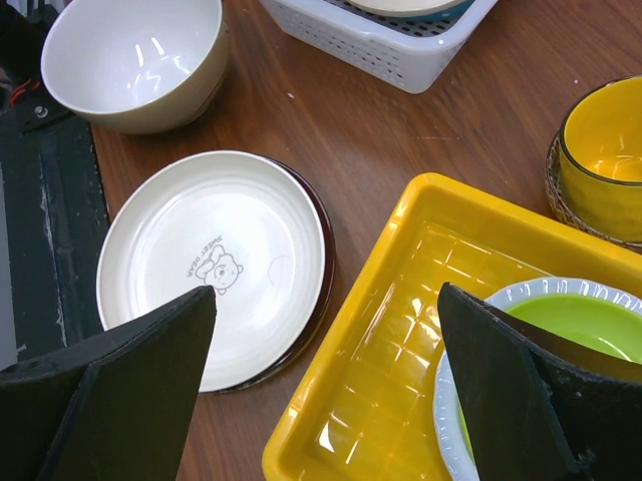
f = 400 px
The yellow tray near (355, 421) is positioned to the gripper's right.
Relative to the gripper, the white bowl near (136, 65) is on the left.
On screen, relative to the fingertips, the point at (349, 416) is lower.
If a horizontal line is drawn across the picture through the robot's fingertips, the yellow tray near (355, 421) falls below it.
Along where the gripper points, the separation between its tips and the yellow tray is 1 cm.
